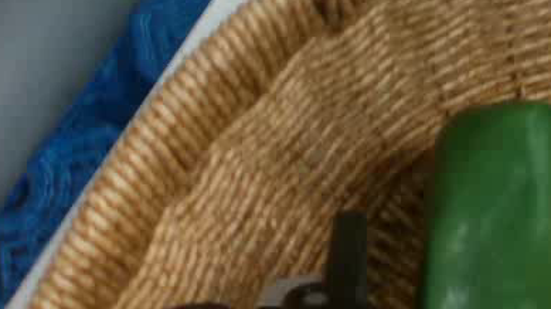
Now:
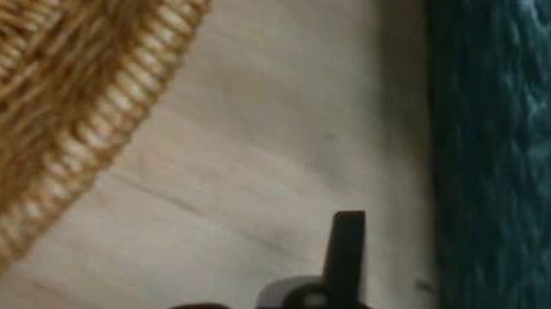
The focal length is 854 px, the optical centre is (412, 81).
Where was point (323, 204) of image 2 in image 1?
out of view
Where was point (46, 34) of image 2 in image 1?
out of view
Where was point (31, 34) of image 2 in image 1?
out of view
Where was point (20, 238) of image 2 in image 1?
out of view
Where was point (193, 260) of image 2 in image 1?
out of view
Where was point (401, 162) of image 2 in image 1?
out of view
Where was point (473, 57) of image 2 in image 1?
out of view
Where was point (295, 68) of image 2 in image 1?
out of view
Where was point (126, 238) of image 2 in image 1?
out of view
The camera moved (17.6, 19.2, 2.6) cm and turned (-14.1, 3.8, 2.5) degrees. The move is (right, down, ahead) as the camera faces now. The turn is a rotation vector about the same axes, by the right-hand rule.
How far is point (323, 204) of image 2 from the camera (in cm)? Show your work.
Match in image 1: out of view, so can't triangulate
Depth ≈ 22.7 cm
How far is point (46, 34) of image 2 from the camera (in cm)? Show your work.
Match in image 1: out of view, so can't triangulate
Depth ≈ 21.7 cm
